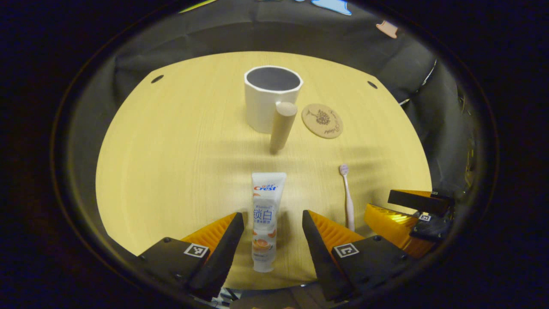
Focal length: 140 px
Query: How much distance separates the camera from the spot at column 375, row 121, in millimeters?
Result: 315 millimeters
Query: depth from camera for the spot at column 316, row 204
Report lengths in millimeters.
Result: 208 millimeters
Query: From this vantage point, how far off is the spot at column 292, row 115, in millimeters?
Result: 139 millimeters
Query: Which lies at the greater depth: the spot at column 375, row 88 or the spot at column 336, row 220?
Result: The spot at column 375, row 88
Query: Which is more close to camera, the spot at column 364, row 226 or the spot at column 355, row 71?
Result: The spot at column 364, row 226
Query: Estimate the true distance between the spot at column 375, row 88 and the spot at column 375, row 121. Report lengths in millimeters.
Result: 288 millimeters
